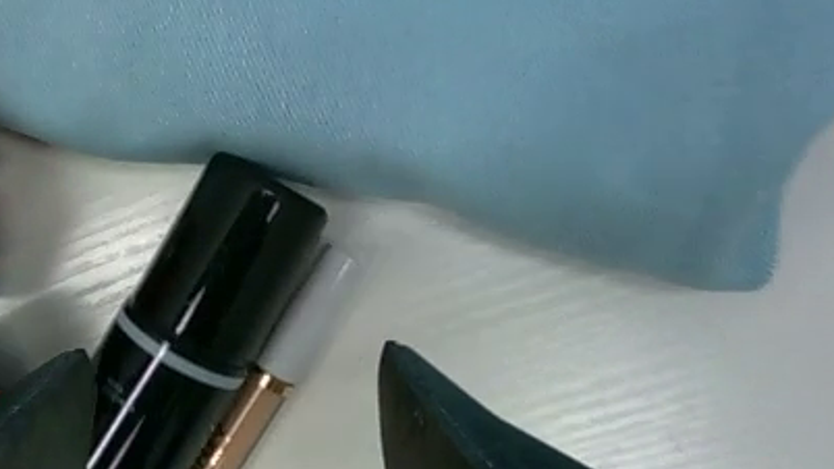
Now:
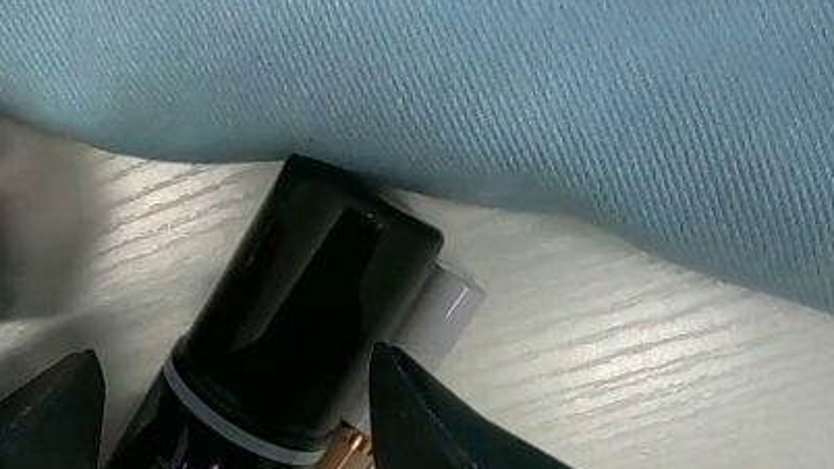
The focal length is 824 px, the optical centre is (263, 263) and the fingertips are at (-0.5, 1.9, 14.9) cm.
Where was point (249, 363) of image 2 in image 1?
[182, 304]
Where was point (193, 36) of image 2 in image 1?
[141, 61]
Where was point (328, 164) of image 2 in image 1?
[241, 157]
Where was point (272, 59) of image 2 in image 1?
[196, 75]
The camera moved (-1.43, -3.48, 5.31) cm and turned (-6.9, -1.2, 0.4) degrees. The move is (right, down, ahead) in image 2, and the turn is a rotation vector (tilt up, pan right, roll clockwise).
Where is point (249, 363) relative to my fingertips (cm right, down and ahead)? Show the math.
Same point in image 1: (182, 304)
Lens distortion: small
Without the rotation = (182, 304) rotated by (6.9, 1.2, -0.4) degrees = (199, 205)
Shift in y = 205 - 363 = -158 px
Pixels from centre = 205 - 263 = -58 px
Depth = (focal length * move down - pixels from centre * move ahead) / shift = (824 * (-3.48) - (-58) * 5.31) / (-158) = (-2867.52 - (-307.98)) / (-158) = -2559.54 / (-158) = 16.2 cm
Right of the camera = (x - centre x) * depth / focal length = (249 - 263) * 16.2 / 824 = -0.3 cm
Down from the camera = (y - centre y) * depth / focal length = (363 - 263) * 16.2 / 824 = 2.0 cm
From the fingertips = (right, down, depth) - fingertips = (-0.3, 2.0, 16.2) - (-0.5, 1.9, 14.9) = (0.2, 0.1, 1.3) cm
Would the fingertips close on that exact spot? maybe
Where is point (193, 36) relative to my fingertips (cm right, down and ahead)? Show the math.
Same point in image 1: (141, 61)
Lens distortion: small
Without the rotation = (141, 61) rotated by (6.9, 1.2, -0.4) degrees = (153, -46)
Shift in y = -46 - 36 = -82 px
Pixels from centre = -46 - 263 = -309 px
Depth = (focal length * move down - pixels from centre * move ahead) / shift = (824 * (-3.48) - (-309) * 5.31) / (-82) = (-2867.52 - (-1640.79)) / (-82) = -1226.73 / (-82) = 15.0 cm
Right of the camera = (x - centre x) * depth / focal length = (193 - 263) * 15.0 / 824 = -1.3 cm
Down from the camera = (y - centre y) * depth / focal length = (36 - 263) * 15.0 / 824 = -4.1 cm
From the fingertips = (right, down, depth) - fingertips = (-1.3, -4.1, 15.0) - (-0.5, 1.9, 14.9) = (-0.8, -6.0, 0.1) cm
Would the fingertips close on that exact spot? no
